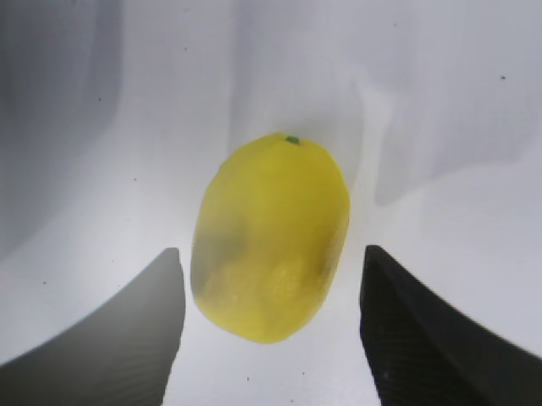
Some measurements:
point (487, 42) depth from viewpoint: 12.7 centimetres
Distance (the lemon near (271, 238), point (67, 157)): 11.0 centimetres
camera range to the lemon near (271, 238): 11.9 centimetres
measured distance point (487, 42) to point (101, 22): 13.6 centimetres
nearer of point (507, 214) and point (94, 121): point (507, 214)
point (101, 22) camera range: 16.0 centimetres
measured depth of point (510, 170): 13.3 centimetres
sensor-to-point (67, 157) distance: 17.9 centimetres
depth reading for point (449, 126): 13.5 centimetres
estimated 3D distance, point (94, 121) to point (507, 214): 15.7 centimetres
